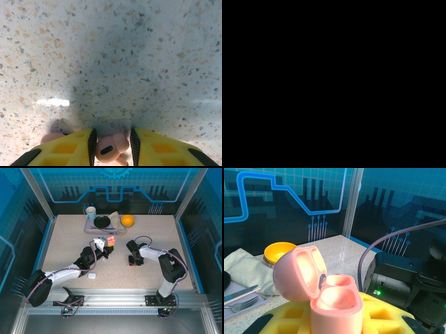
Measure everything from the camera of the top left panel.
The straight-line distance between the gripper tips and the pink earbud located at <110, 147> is 1.1 cm.
